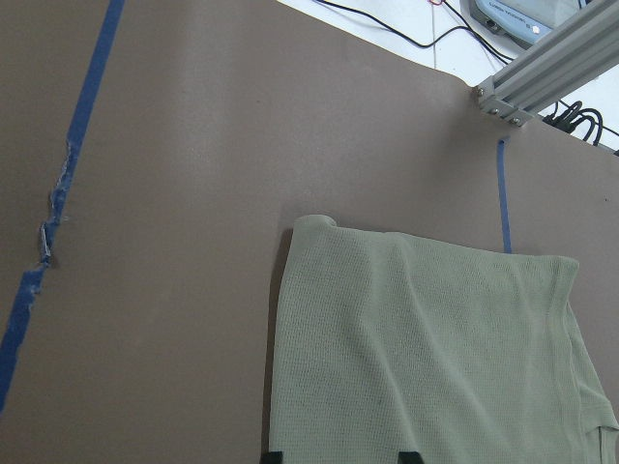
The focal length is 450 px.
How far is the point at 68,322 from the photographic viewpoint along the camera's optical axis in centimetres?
26.4

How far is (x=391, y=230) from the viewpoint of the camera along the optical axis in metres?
0.39

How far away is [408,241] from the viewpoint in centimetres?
39.8

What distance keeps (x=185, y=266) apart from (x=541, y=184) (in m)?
0.41

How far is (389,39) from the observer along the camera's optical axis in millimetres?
635

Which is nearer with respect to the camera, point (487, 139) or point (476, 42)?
point (487, 139)

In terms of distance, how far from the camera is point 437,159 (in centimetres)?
44.7

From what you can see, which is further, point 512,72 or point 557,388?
point 512,72

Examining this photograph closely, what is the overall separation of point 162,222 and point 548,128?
481 mm

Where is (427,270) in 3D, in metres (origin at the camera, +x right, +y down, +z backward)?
(0.104, 0.031, -0.398)

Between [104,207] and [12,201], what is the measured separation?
51 mm

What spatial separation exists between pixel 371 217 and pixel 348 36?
18.9cm

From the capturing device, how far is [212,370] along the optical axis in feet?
0.96

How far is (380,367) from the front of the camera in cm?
34.5

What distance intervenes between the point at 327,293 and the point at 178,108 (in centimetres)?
17.9

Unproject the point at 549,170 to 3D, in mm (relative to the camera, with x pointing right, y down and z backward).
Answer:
(281, -75, -527)

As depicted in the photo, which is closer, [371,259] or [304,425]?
[304,425]

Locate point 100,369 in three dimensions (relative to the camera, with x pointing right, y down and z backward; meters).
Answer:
(-0.123, 0.079, -0.264)

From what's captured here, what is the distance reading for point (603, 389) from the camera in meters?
0.45

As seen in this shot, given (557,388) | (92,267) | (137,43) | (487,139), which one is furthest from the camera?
(487,139)

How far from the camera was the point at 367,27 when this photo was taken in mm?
621

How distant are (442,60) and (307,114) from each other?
38.1cm

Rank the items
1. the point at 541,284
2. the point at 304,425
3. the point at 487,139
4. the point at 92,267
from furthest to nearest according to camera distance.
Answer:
the point at 487,139
the point at 541,284
the point at 304,425
the point at 92,267
